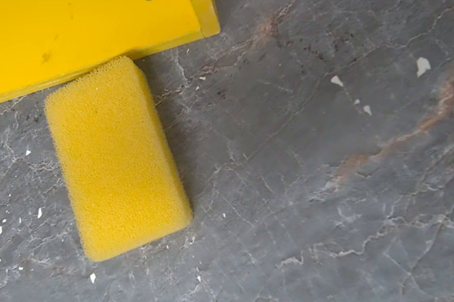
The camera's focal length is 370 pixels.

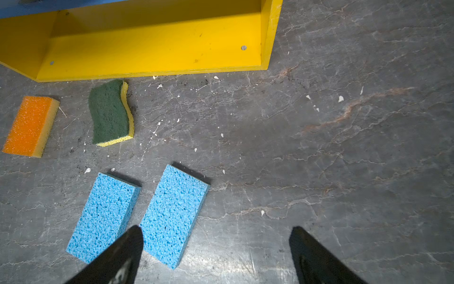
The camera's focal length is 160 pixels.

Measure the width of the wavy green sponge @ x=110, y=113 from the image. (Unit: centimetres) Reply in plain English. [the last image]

Edge to edge, the wavy green sponge @ x=110, y=113 spans 7.3 centimetres.

